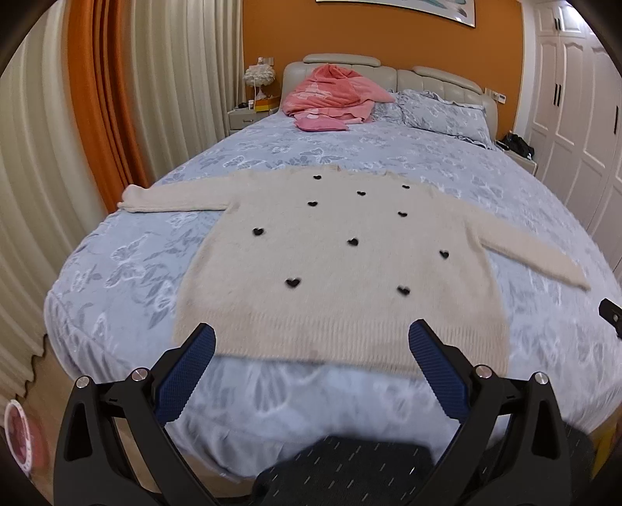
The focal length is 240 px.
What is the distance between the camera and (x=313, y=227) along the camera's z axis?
1.372 ft

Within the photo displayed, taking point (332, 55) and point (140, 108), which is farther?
point (332, 55)

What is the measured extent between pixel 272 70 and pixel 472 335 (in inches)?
92.50

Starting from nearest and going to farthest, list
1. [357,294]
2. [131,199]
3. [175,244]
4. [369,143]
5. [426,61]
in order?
[357,294] < [175,244] < [131,199] < [369,143] < [426,61]

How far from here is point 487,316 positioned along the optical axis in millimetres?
264

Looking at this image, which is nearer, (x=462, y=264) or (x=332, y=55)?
(x=462, y=264)

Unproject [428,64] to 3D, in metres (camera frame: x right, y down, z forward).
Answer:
(0.986, -1.567, 1.348)

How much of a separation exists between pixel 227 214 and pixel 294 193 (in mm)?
155

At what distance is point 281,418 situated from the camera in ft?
0.648

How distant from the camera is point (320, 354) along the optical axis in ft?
0.802

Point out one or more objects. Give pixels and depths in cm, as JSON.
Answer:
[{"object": "cream fuzzy sweater", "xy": [331, 265], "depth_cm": 34.5}, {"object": "bed", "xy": [128, 272], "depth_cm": 33.0}]

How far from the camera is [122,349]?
0.232 metres

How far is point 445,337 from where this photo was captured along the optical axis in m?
0.245

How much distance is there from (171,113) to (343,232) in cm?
150.6

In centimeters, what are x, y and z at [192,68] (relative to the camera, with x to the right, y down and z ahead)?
(-84.8, -131.3, 117.1)

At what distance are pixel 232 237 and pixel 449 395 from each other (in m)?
0.391

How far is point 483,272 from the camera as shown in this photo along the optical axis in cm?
32.3

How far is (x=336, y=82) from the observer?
1286 millimetres
